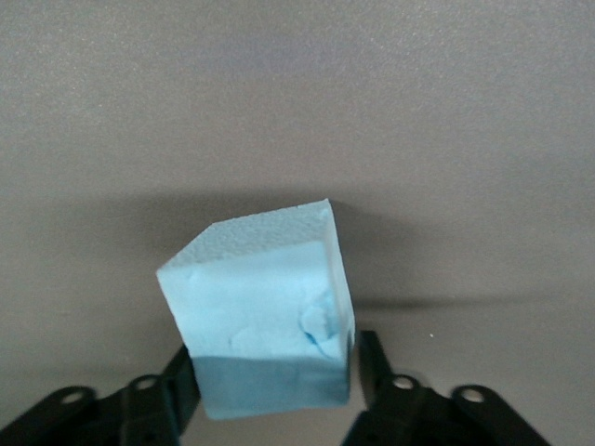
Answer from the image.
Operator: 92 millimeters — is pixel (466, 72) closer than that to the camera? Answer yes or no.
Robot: no
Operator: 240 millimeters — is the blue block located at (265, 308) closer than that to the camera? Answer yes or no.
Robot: yes
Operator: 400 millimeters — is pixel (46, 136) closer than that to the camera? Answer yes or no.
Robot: yes
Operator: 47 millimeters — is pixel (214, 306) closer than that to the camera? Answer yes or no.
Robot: no
